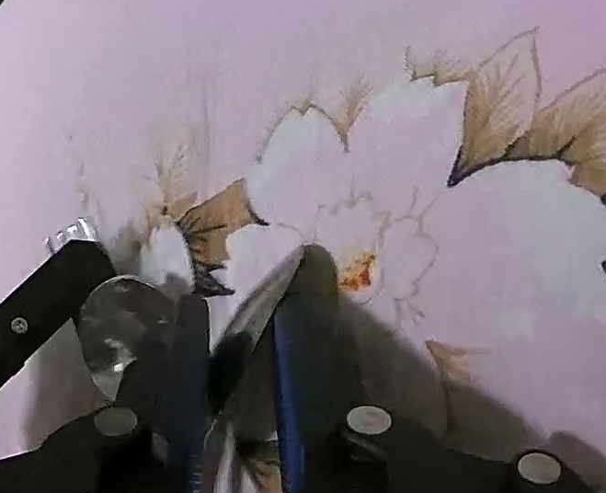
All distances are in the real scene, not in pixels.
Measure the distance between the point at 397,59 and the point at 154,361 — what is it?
8.1 cm

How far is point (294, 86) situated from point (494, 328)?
8.1 centimetres

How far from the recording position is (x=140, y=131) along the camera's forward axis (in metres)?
0.196

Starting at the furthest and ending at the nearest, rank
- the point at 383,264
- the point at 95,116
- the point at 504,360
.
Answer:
the point at 95,116 → the point at 383,264 → the point at 504,360

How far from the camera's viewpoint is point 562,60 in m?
0.090

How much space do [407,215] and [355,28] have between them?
49mm

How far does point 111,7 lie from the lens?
220mm

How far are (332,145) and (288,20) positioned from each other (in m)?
0.043

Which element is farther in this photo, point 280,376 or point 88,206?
point 88,206

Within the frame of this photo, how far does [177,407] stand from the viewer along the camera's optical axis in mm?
92

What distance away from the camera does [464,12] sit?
0.106 m

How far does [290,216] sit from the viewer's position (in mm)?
135

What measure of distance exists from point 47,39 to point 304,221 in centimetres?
20.4

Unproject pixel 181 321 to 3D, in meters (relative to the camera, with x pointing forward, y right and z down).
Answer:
(0.120, -0.026, 0.017)

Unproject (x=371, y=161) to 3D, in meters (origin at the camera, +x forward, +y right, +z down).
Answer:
(0.120, 0.015, -0.018)

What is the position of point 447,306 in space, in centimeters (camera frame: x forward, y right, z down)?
(10.1, 2.6, 1.1)

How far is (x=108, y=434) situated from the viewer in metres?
0.079

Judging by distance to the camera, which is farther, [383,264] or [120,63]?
[120,63]

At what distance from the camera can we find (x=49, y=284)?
0.157 meters

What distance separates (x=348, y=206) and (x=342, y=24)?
0.046 meters

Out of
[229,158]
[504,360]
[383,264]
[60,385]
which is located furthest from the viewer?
[60,385]

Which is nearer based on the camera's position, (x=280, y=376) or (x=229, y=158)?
(x=280, y=376)

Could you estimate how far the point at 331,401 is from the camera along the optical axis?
0.093 metres
